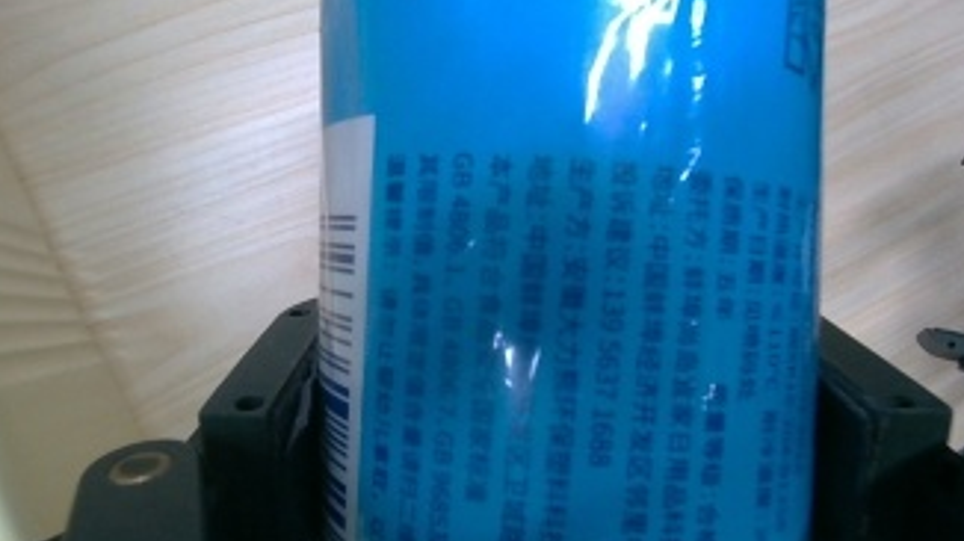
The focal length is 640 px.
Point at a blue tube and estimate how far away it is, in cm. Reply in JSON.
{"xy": [575, 84], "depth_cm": 5.8}
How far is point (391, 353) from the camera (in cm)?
6.4
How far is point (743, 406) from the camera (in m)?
0.06
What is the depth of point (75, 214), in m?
0.26
